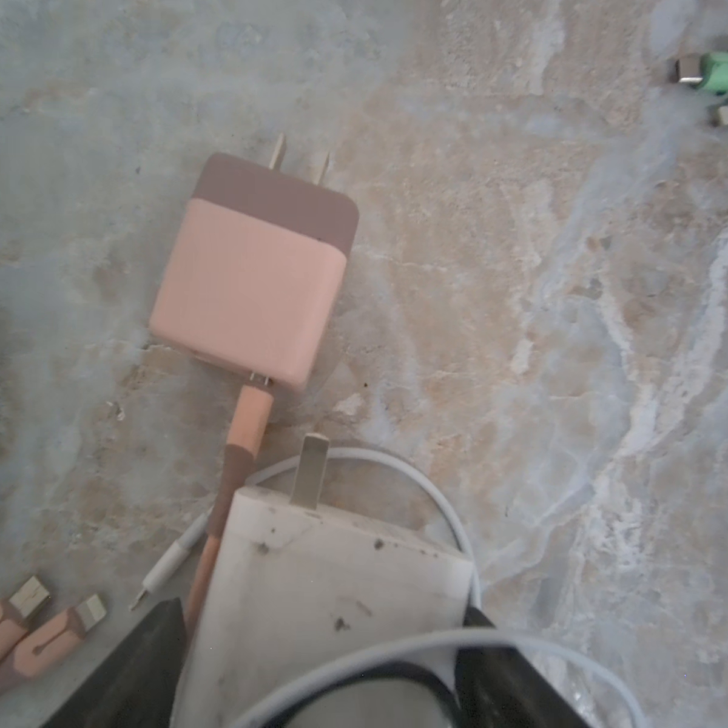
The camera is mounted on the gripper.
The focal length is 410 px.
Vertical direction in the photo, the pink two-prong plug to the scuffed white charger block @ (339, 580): down.
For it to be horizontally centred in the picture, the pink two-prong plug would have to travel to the right.
